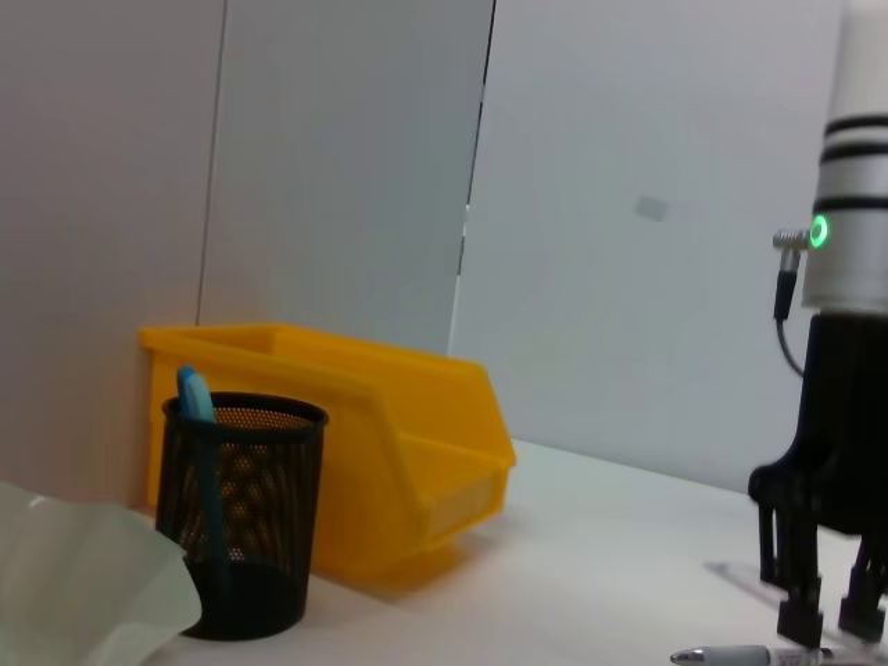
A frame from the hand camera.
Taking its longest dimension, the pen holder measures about 13.0 cm.
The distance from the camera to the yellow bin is 46.5 cm.
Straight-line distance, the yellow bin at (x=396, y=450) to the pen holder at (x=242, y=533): 9.6 cm.
